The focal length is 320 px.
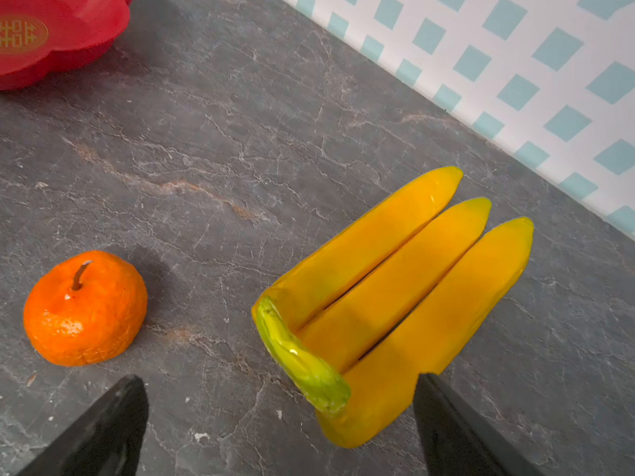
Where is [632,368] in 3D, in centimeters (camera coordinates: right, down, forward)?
(25.2, 9.8, 30.1)

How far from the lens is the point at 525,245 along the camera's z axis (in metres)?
0.23

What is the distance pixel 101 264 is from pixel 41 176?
116 millimetres

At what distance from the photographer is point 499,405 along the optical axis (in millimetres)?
250

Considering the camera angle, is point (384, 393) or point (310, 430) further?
point (310, 430)

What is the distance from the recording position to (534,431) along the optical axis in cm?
24.9

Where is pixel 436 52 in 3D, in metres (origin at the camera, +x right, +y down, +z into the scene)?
(0.146, -0.218, 0.407)

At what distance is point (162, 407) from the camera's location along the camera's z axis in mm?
183

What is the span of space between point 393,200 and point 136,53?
0.29m

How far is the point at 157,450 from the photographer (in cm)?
17.4

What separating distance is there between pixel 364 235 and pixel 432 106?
0.784ft

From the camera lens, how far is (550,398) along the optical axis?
26.5 centimetres

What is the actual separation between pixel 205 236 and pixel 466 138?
313 millimetres

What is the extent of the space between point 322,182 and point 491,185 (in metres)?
0.19

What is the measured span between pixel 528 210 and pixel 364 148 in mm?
180

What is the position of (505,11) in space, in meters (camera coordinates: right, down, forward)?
(0.197, -0.226, 0.351)

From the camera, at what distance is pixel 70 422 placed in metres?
0.17

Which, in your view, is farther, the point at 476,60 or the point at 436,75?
the point at 436,75

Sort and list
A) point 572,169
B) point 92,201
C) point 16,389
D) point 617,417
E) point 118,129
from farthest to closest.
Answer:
1. point 572,169
2. point 617,417
3. point 118,129
4. point 92,201
5. point 16,389

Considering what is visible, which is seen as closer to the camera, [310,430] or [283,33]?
[310,430]

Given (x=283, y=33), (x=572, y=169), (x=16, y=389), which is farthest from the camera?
(x=572, y=169)

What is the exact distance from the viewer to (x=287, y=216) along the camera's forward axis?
0.27m

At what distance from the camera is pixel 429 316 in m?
0.22
